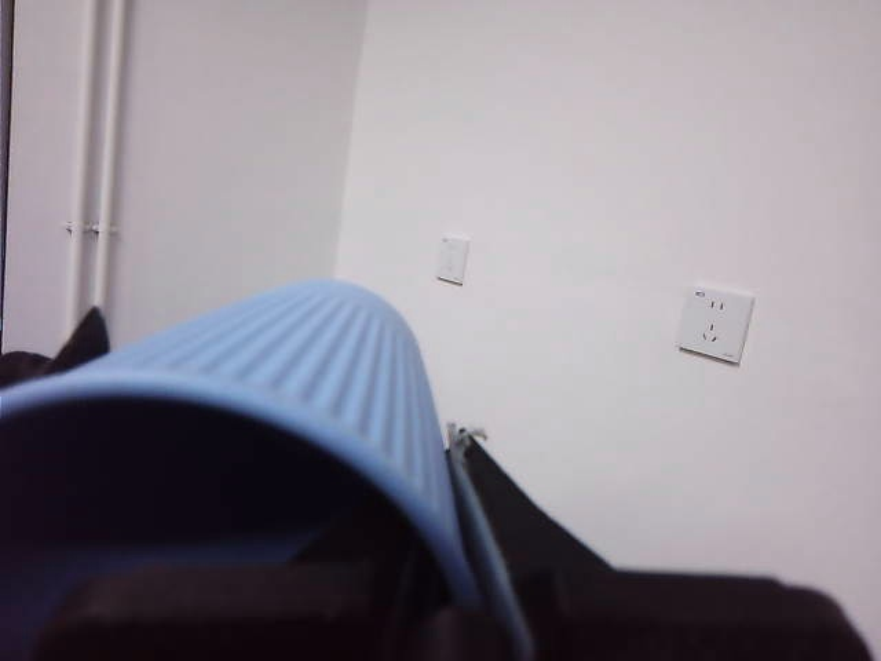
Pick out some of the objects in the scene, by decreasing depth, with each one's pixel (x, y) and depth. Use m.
- white wall switch: [453, 252], 1.112 m
- white wall switch: [713, 322], 0.811 m

